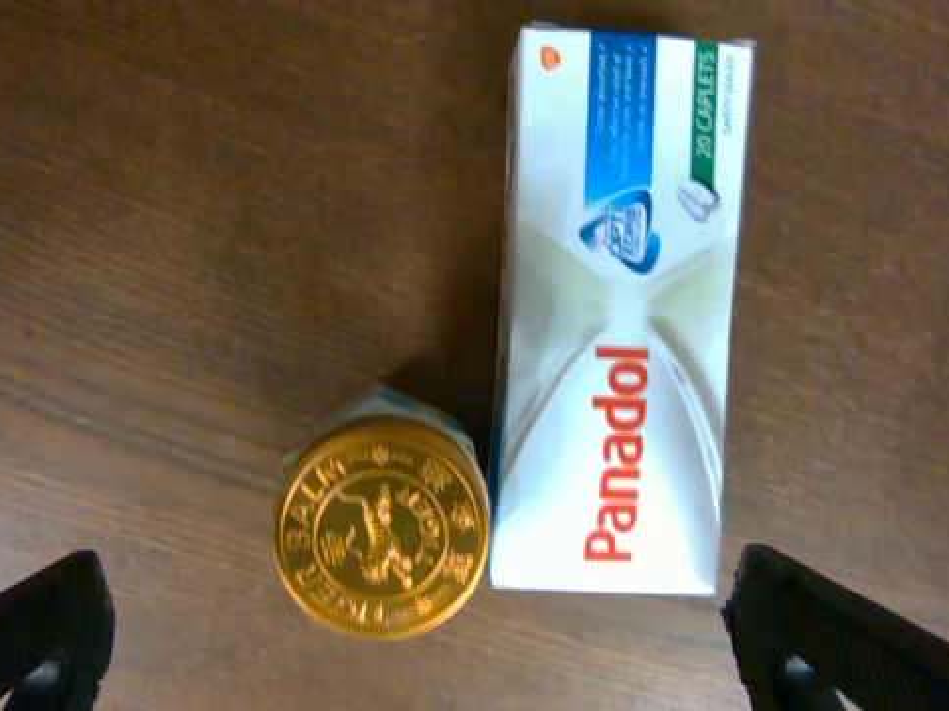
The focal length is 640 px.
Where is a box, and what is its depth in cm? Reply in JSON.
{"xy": [629, 101], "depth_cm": 13.3}
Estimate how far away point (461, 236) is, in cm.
16.2
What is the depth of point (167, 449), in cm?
16.3
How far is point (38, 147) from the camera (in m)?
0.157
